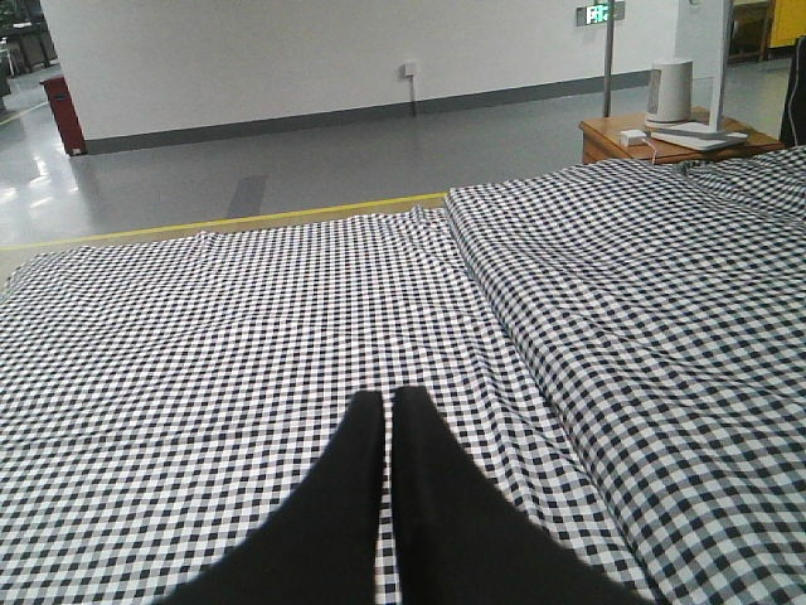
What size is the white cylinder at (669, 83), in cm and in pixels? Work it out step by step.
Physical size ≈ 18.2 cm
Edge pixels: (668, 123), (671, 59)
Apparent size = sqrt((671 - 668)^2 + (123 - 59)^2) = 64 px
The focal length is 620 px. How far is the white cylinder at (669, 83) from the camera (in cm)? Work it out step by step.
Depth = focal length * physical size / apparent size = 620 * 18.2 / 64 = 176.3 cm
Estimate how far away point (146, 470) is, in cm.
76.9
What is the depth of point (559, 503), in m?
0.662
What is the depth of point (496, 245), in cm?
114.2
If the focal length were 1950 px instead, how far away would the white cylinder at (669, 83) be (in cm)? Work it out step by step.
Depth = focal length * physical size / apparent size = 1950 * 18.2 / 64 = 554.5 cm
